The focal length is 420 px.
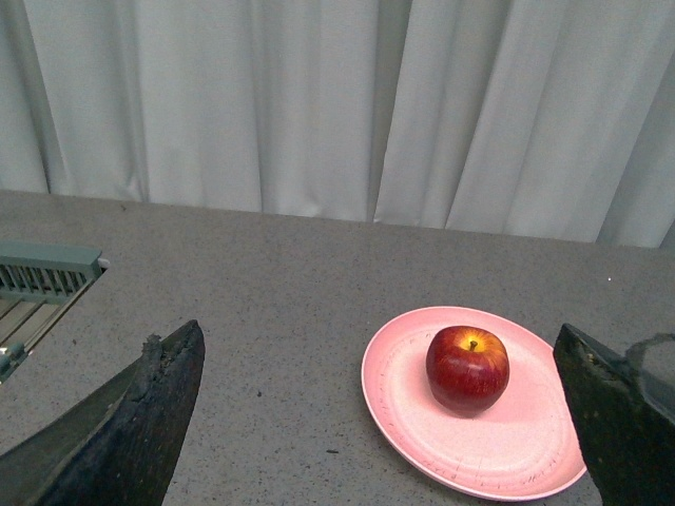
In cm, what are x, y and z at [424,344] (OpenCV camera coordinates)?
(10.1, 9.7, 48.4)

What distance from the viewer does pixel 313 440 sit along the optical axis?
0.387 metres

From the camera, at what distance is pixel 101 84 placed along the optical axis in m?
0.663

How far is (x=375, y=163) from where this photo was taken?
2.299ft

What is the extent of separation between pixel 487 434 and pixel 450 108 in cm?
46.3

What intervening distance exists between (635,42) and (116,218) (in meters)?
0.826

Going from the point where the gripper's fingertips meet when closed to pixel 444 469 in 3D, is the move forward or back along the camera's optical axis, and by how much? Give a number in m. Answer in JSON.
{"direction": "forward", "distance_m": 0.258}

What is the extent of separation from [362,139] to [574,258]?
0.399m

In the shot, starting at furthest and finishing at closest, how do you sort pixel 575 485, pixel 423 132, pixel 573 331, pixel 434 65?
pixel 423 132 > pixel 434 65 > pixel 575 485 > pixel 573 331

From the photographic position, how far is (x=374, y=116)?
2.165ft

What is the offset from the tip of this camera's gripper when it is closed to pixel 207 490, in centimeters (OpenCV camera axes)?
(-11.7, 17.1, 24.1)

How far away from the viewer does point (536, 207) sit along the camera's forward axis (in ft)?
2.345

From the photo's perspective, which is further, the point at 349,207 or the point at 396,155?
the point at 349,207

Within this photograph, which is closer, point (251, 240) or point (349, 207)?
point (251, 240)

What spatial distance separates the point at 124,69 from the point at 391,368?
0.608m

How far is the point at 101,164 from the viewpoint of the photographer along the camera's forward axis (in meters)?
0.740

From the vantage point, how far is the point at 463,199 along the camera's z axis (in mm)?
703

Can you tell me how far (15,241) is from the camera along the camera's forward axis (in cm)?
63.0

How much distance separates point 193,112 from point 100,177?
0.230 meters

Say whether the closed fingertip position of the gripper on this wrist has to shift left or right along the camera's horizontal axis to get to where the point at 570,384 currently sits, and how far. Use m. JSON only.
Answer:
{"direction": "right", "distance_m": 0.042}

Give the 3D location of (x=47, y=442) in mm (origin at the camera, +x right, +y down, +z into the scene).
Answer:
(-43, 27, 62)

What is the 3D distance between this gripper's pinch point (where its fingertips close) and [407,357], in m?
0.383

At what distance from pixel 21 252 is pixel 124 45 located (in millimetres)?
346

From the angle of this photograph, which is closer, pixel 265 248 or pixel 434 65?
pixel 434 65

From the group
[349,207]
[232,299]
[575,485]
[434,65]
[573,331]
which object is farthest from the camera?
[349,207]

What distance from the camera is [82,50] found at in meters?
0.631

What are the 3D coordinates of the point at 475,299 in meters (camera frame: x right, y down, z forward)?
(0.190, 0.055, 0.579)
